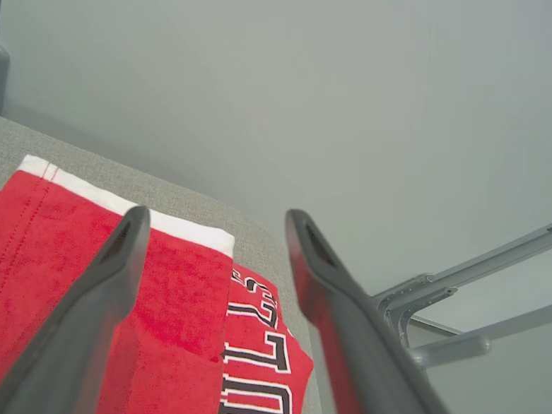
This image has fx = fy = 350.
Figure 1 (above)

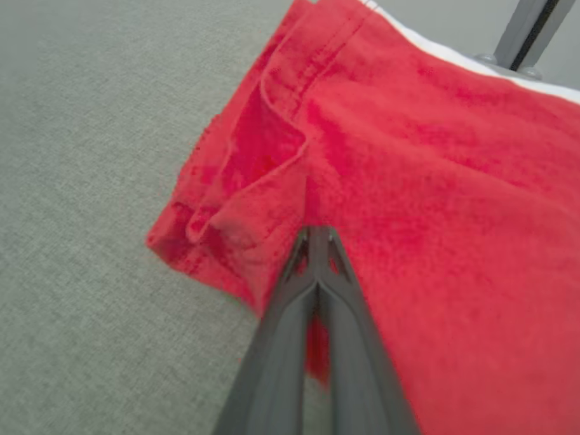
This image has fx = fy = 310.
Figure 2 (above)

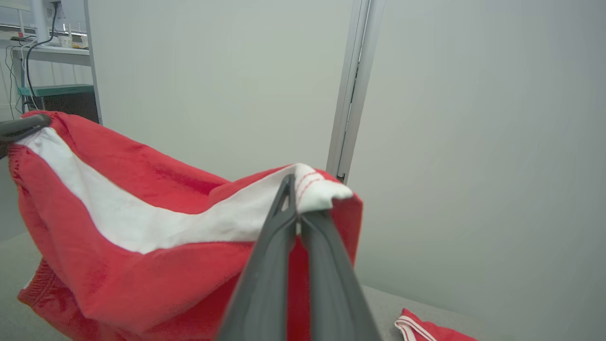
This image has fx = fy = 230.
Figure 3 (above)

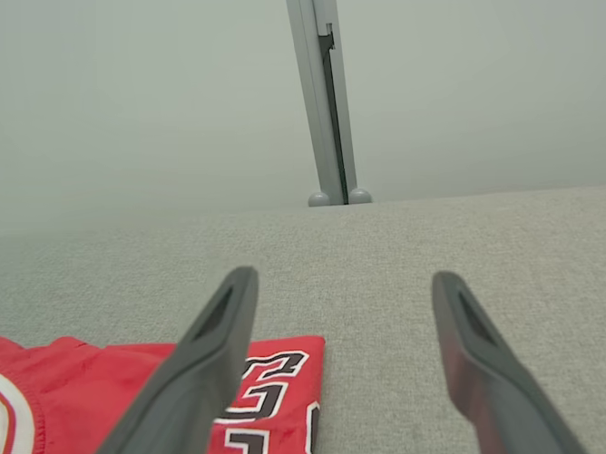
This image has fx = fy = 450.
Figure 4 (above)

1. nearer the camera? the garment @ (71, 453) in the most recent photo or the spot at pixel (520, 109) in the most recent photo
garment @ (71, 453) in the most recent photo
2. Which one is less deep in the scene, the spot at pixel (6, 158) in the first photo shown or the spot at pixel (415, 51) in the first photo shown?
spot at pixel (6, 158) in the first photo shown
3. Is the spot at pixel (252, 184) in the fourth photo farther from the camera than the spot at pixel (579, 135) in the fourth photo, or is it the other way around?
spot at pixel (252, 184) in the fourth photo
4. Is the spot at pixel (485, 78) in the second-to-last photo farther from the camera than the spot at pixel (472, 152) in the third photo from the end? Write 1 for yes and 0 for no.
1
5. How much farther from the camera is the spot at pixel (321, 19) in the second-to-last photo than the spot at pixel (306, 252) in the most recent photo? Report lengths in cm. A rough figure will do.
18
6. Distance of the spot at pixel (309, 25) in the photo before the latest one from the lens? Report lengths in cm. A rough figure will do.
58
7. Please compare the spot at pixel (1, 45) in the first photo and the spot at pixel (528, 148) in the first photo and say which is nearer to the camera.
spot at pixel (1, 45) in the first photo
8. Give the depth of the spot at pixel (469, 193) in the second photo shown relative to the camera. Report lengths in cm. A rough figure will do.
9
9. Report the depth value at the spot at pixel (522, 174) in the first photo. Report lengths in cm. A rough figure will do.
68
